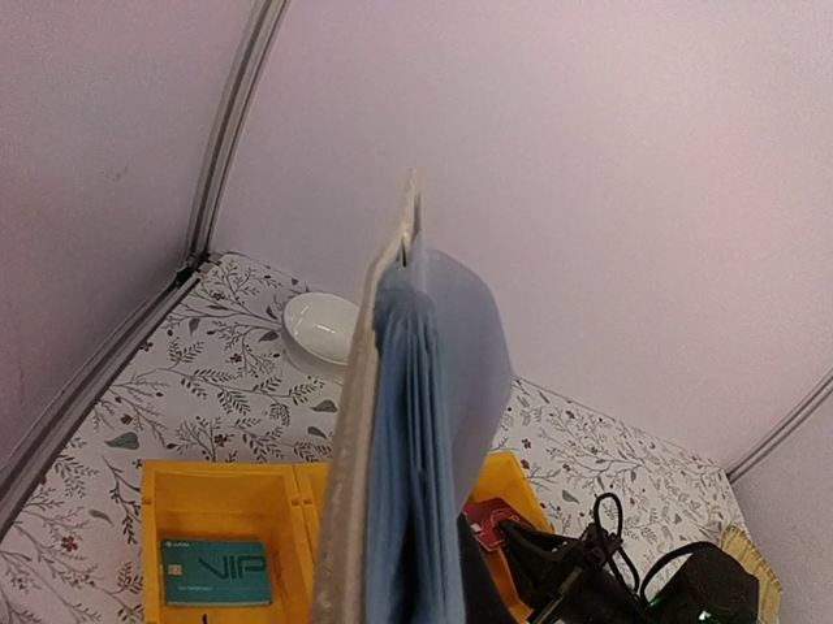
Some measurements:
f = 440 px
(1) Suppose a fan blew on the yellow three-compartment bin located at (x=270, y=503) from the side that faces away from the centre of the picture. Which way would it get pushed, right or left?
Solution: right
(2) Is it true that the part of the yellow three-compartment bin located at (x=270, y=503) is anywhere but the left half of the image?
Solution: no
